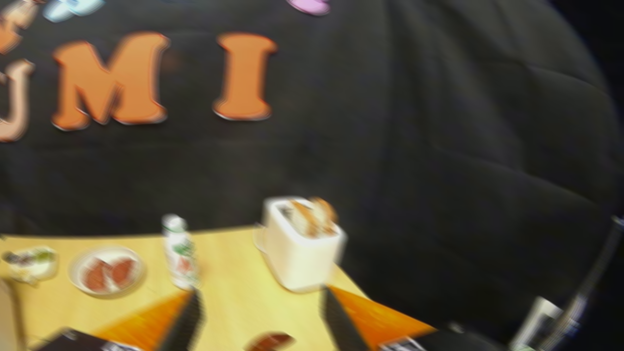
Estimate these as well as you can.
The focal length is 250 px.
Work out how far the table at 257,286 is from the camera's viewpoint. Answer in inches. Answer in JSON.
{"value_in": 19.6}
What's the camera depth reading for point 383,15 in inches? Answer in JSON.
{"value_in": 30.1}
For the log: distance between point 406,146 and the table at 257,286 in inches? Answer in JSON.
{"value_in": 26.1}
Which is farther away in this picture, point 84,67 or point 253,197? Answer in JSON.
{"value": "point 253,197"}
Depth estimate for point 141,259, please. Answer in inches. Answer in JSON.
{"value_in": 20.0}
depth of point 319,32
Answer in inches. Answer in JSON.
{"value_in": 28.6}
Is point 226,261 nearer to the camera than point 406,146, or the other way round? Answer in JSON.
{"value": "point 226,261"}
